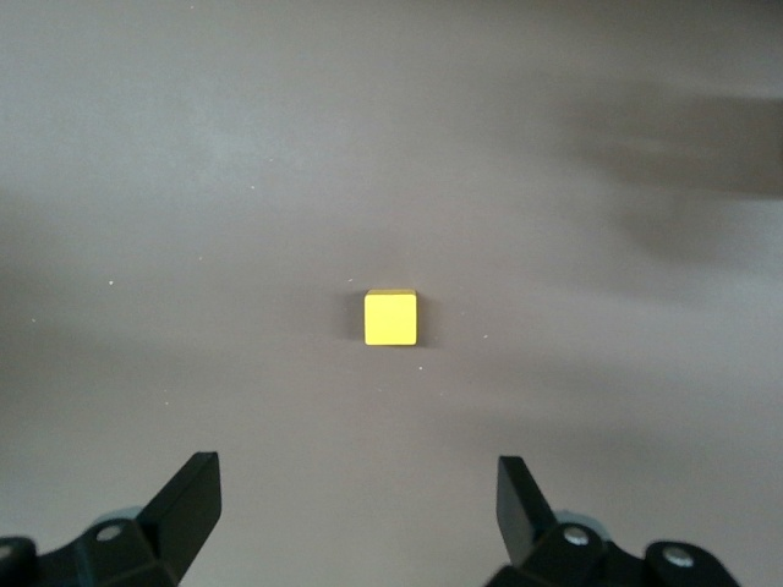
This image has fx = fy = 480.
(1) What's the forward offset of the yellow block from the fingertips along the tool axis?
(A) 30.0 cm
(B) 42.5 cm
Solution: (A) 30.0 cm
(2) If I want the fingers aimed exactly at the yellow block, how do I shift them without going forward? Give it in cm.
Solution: 0.9 cm to the right / 1.2 cm up
